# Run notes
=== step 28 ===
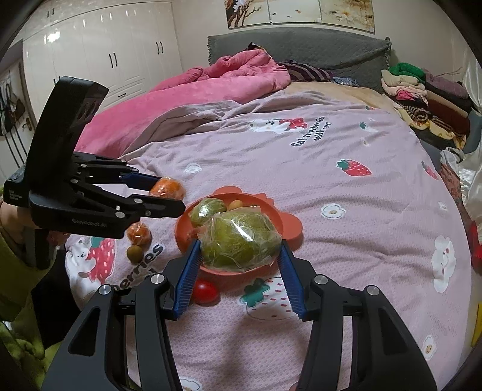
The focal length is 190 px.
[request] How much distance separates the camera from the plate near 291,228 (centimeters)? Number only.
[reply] 21.3
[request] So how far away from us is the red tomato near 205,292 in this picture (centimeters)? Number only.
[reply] 18.2
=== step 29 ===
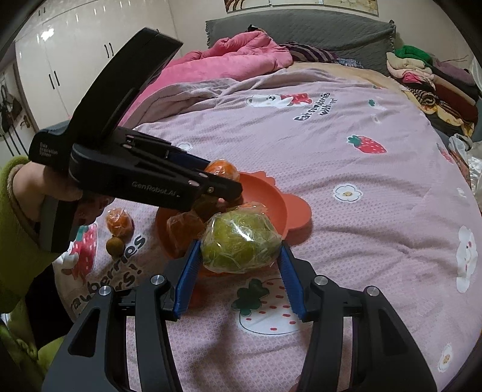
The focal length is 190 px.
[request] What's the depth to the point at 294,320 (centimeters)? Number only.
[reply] 12.1
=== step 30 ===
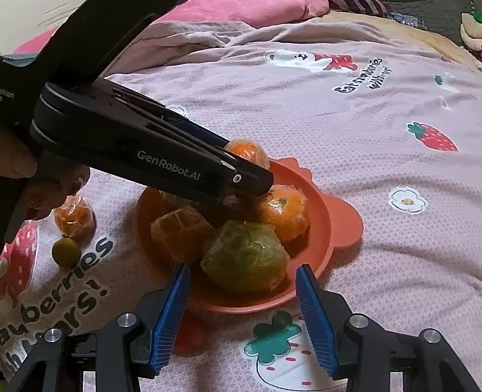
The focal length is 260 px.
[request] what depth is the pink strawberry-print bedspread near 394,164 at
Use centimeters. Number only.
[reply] 21.7
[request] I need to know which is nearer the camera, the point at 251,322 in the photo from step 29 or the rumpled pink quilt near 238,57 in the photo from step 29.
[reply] point at 251,322 in the photo from step 29
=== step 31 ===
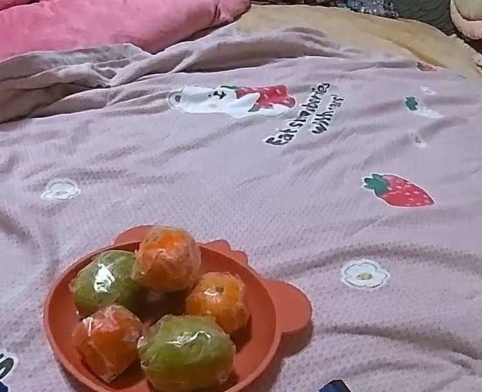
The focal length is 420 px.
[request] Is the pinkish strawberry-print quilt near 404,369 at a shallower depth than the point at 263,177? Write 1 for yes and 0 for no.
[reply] 1
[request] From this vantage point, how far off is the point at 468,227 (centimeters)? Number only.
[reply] 35.5
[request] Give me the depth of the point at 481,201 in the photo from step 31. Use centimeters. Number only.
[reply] 40.6
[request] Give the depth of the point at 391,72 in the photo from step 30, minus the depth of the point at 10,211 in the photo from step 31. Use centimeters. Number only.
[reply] 9.7
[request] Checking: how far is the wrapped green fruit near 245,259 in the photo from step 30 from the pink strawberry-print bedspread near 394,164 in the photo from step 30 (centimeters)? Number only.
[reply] 17.6
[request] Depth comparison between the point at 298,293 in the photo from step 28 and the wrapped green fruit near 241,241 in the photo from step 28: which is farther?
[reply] wrapped green fruit near 241,241 in the photo from step 28
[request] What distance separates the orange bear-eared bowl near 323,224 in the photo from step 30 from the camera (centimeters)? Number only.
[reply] 16.8
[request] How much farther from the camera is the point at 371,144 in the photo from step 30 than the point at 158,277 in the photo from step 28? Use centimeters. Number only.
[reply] 17.1
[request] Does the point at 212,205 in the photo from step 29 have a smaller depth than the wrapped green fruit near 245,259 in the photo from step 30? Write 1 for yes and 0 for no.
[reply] 0
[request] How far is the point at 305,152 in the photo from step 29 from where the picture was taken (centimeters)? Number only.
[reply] 25.4
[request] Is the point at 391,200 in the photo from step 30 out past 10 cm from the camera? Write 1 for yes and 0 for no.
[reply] 1
